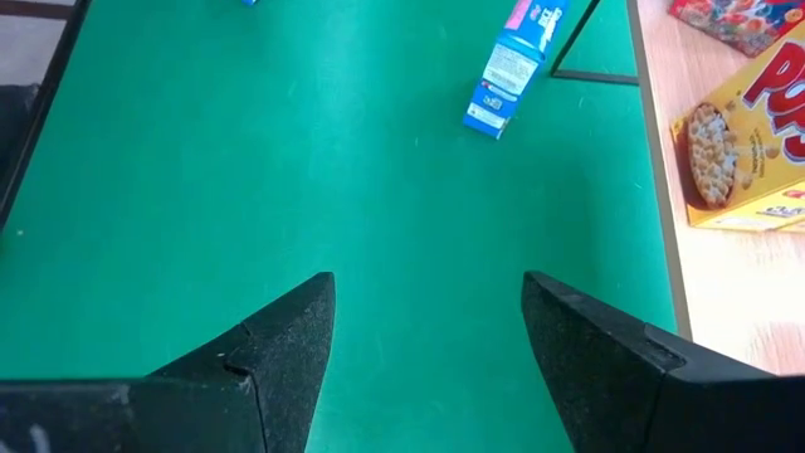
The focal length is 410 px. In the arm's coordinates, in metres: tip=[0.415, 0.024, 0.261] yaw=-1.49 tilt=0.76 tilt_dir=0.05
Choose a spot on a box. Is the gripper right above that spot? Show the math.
Box: at (523, 38)
Where the gripper would land: (403, 366)
Offset right in the picture ≈ 0.084 m
Offset up in the picture ≈ 0.225 m
Picture right, in the arm's axes = (cos(yaw), sin(yaw)) = (cos(-1.49), sin(-1.49)) = (0.081, -0.997)
Picture up, in the arm's axes = (-sin(yaw), cos(yaw)) = (0.997, 0.081)
Move = offset right × picture right + offset up × picture up = 0.084 × (0.081, -0.997) + 0.225 × (0.997, 0.081) = (0.231, -0.066) m
New position = tip + move = (0.415, 0.024) + (0.231, -0.066) = (0.646, -0.042) m
Length of the move = √(0.231² + (-0.066)²) = 0.240 m
Lined up (within 0.02 m)? 0.240 ≥ 0.02, so no
